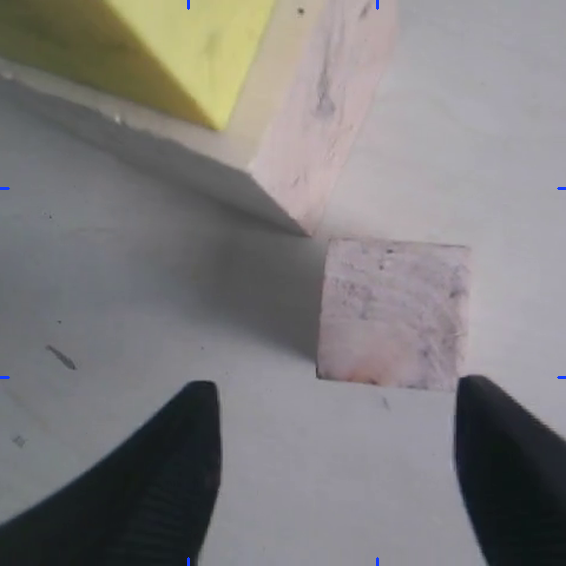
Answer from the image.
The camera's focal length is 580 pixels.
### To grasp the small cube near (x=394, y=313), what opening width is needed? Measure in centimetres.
3.8 centimetres.

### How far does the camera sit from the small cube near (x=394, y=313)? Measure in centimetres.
15.5 centimetres.

